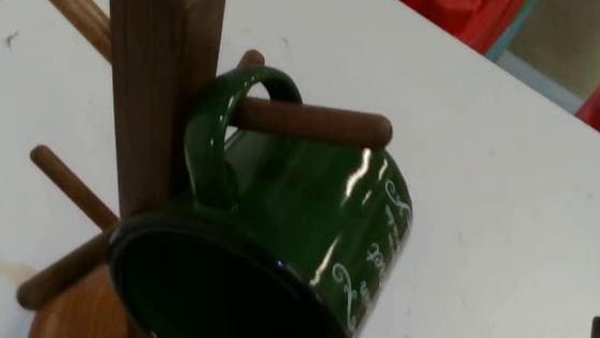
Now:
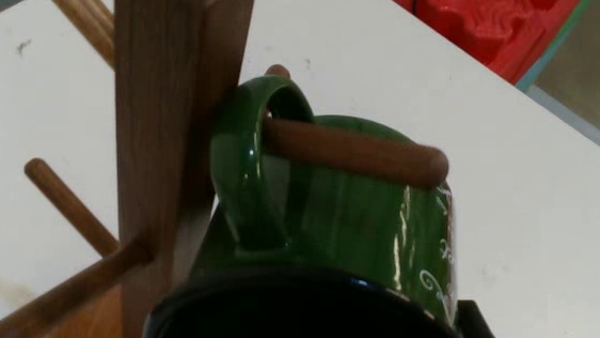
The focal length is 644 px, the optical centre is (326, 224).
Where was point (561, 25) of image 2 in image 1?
out of view
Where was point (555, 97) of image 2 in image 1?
[530, 63]
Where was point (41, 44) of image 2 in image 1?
[25, 36]
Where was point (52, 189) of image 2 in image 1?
[54, 172]
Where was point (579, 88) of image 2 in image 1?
[552, 53]
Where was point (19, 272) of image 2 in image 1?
[21, 253]
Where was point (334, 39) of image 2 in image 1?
[308, 17]
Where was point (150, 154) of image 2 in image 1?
[144, 135]
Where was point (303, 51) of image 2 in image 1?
[278, 31]
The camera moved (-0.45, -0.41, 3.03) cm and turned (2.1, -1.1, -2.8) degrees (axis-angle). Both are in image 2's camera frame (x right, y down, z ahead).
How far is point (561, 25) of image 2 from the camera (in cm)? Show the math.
Same point in image 1: out of view, so can't triangulate
Depth ~ 92.2 cm
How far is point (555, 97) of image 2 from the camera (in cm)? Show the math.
Same point in image 1: (530, 63)
Lens distortion: small
Without the rotation = (530, 63) rotated by (-2.1, 1.1, 2.8) degrees = (549, 97)
Parallax in x = 549 - 555 = -6 px, too small to triangulate
Depth ~ 143.4 cm
